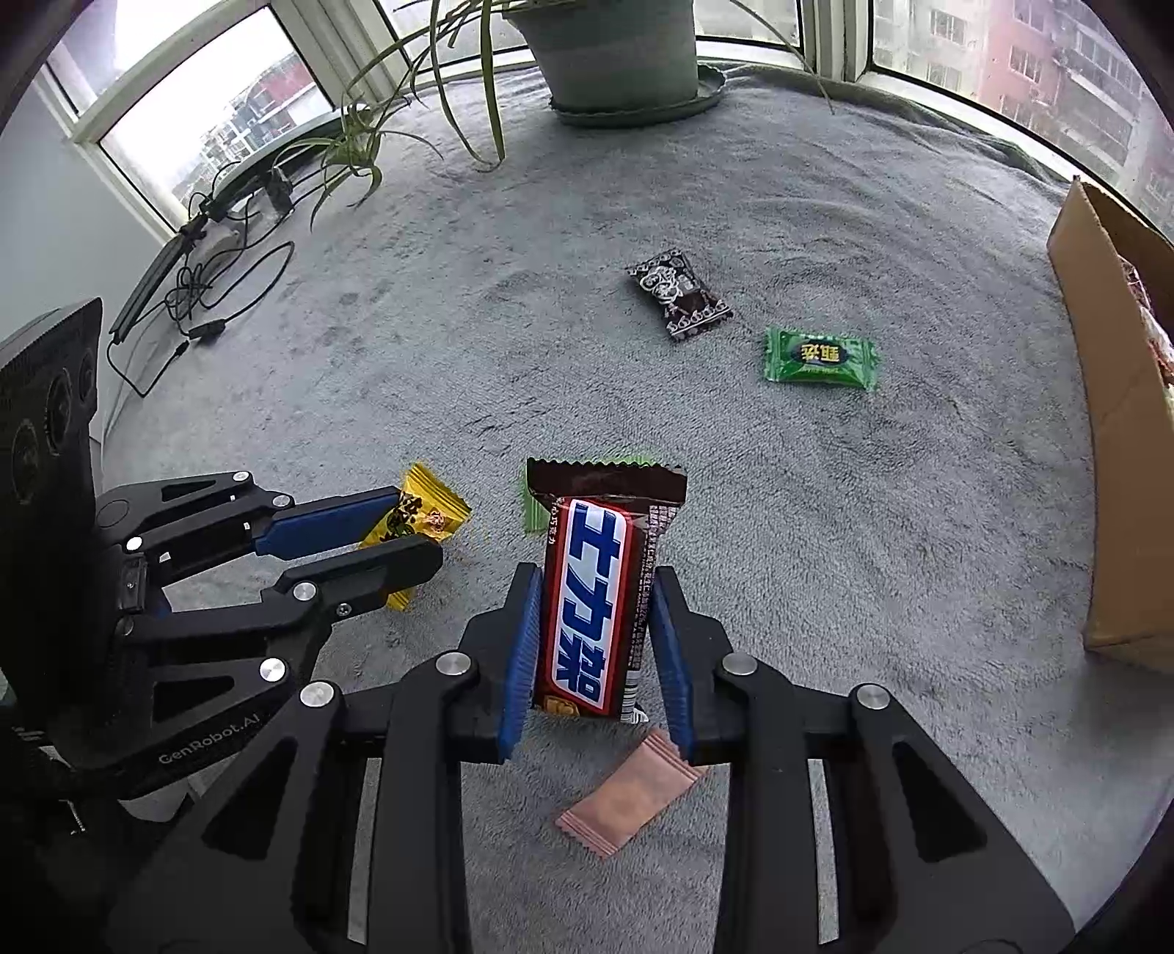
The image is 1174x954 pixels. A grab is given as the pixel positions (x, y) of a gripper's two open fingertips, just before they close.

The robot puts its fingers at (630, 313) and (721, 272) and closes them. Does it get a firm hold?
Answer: Yes

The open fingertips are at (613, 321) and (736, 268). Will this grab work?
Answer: Yes

